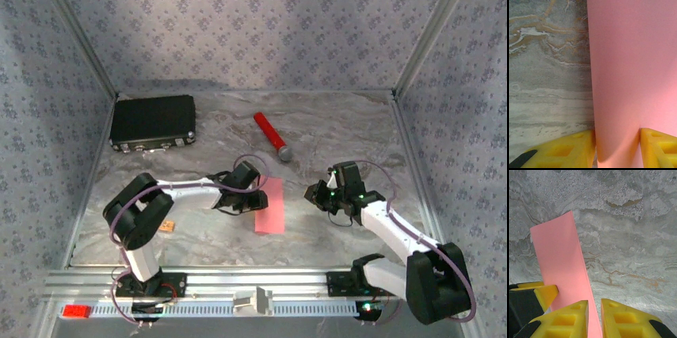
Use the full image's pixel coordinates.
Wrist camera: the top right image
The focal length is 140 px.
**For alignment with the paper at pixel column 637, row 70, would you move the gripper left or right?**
right

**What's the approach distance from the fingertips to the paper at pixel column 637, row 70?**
approx. 19 mm

